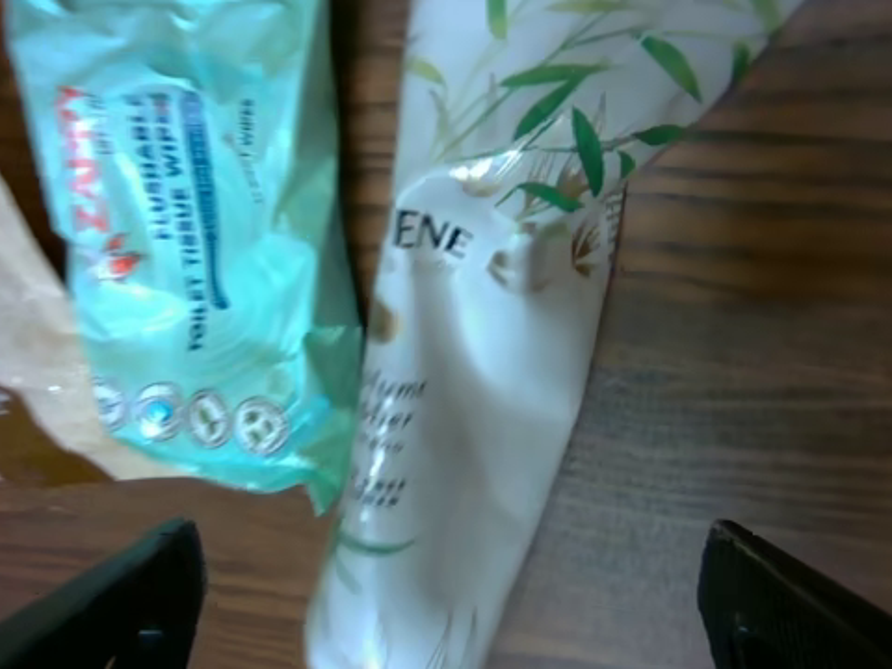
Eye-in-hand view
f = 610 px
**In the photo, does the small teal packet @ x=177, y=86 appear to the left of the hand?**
yep

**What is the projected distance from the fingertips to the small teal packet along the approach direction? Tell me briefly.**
The small teal packet: 2.7 inches.

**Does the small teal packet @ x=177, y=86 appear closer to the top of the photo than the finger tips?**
Yep.

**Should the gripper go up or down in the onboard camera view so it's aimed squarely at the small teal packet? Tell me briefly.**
Camera frame says up.

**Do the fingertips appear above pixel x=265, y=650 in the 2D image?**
Yep.

